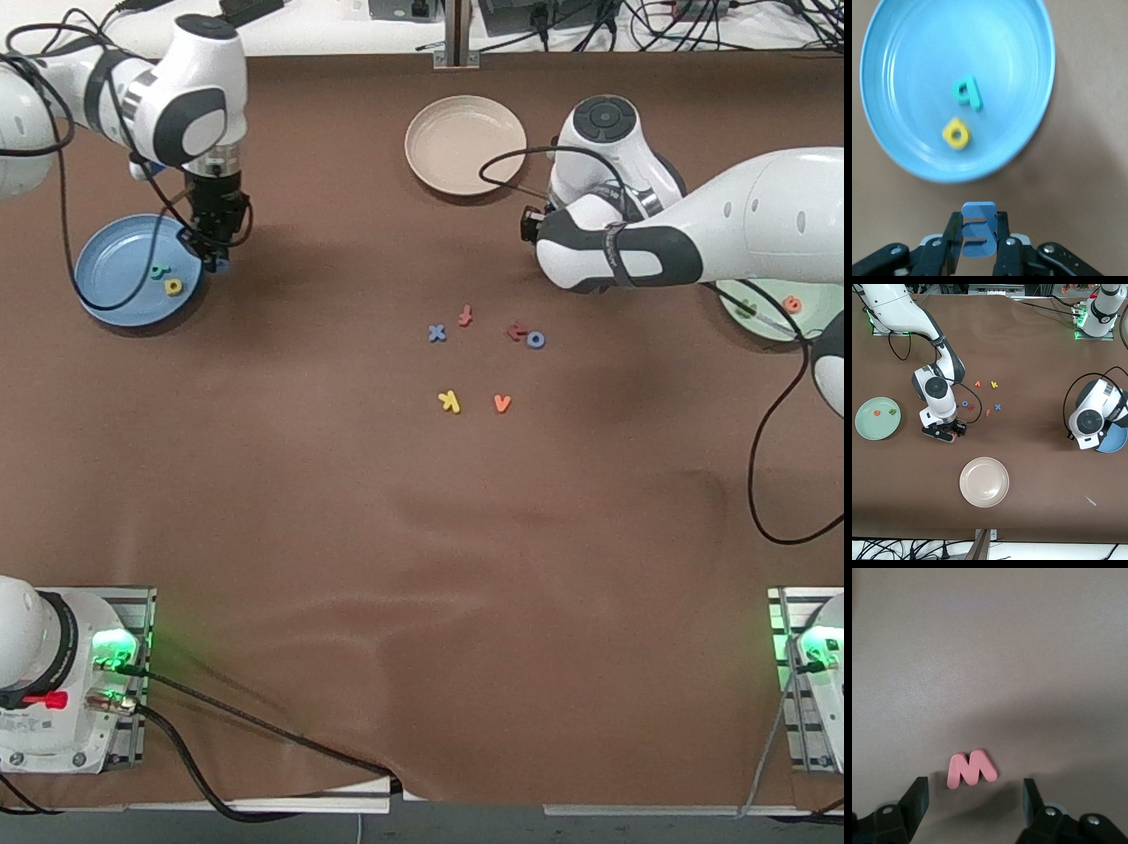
**Question:** Let me know whether the blue plate at pixel x=911, y=52 is farther from the camera than 6.6 inches.
**Answer:** yes

**Question:** Let me know whether the point at x=871, y=94 is farther from the camera than 4 inches.
**Answer:** yes

**Question:** Let me know whether the point at x=984, y=247 is farther from the camera than 3 inches.
**Answer:** yes

**Question:** Let me know whether the point at x=1074, y=21 is farther from the camera than 10 inches.
**Answer:** no

**Question:** Let me know whether the point at x=954, y=189 is farther from the camera than 5 inches.
**Answer:** yes

**Question:** Let me know whether the point at x=952, y=86 is farther from the camera than 15 inches.
**Answer:** no

